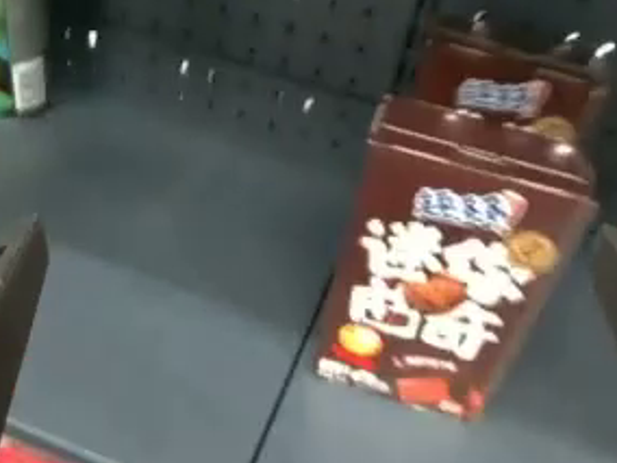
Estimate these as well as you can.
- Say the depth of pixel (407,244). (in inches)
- 11.6 inches.
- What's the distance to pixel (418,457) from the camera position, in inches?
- 13.1 inches.
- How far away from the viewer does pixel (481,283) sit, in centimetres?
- 29.7 centimetres.
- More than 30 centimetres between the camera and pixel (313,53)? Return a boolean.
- True
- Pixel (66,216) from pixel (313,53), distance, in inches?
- 7.2 inches.
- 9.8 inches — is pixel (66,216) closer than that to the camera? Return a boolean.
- False
